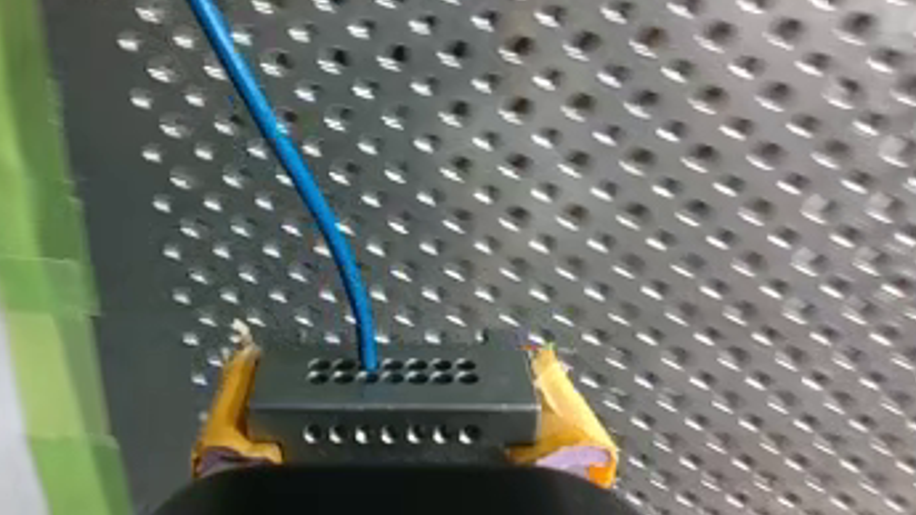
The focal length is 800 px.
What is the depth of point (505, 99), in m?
0.27
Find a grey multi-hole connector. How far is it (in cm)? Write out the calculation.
Pixel: (444, 407)
Edge pixels: (250, 403), (534, 397)
Span in pixels = √((534 - 250)² + (403 - 397)²) = 284 px
True span ≈ 4.0 cm
Depth = focal length × true span / span in pixels = 800 × 4.0 / 284 = 11.3 cm
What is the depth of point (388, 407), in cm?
11.1
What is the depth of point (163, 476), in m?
0.37
